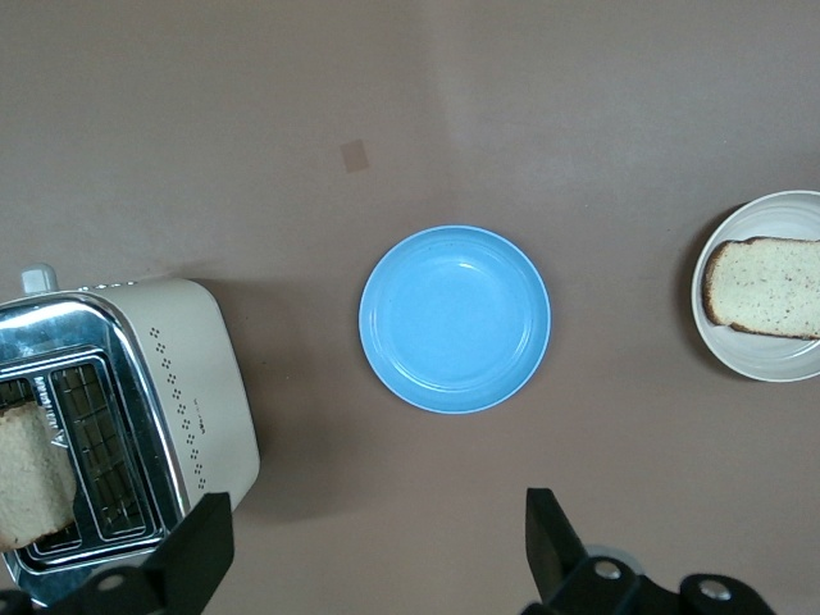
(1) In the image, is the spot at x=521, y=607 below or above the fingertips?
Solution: below
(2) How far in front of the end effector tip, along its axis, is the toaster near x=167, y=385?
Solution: 22.7 centimeters
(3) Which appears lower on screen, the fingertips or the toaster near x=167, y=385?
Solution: the fingertips
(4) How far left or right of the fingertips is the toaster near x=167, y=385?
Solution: left: 18.6 centimeters
